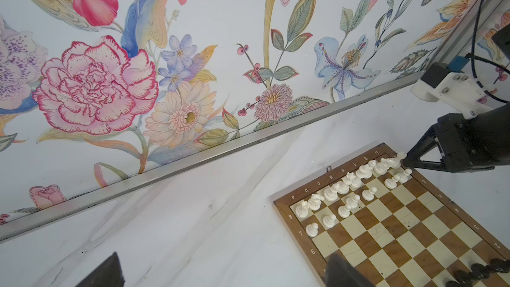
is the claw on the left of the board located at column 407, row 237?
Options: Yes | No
Yes
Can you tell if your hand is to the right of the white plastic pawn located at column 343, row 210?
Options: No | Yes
No
